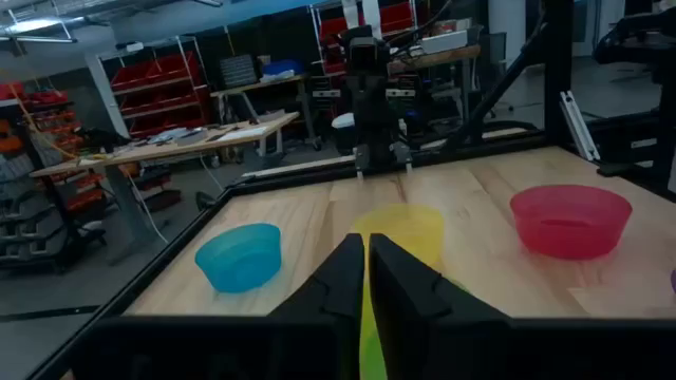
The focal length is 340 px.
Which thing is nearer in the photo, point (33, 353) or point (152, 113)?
point (33, 353)

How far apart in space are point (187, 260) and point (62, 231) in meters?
2.913

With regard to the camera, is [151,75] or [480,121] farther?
[151,75]

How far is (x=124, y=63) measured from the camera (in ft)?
14.010

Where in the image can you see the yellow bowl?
(402, 232)

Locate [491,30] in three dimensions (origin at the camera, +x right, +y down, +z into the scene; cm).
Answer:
(190.2, -205.2, 426.4)

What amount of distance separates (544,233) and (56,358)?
1.823 feet

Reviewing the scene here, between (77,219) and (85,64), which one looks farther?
(85,64)

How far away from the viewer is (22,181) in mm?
2486

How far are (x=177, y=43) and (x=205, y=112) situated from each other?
944 mm

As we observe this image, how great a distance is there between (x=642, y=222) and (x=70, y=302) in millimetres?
2754

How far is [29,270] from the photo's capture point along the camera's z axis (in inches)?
106.35

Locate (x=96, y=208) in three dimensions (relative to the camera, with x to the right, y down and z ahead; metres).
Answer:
(-2.310, 0.145, 3.211)

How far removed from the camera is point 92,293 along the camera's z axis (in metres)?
2.162

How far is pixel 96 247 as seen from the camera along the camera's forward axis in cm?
286.7

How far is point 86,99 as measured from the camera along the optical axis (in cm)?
425.6

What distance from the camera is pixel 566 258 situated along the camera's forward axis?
37.8cm

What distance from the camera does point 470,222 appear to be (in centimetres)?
49.1
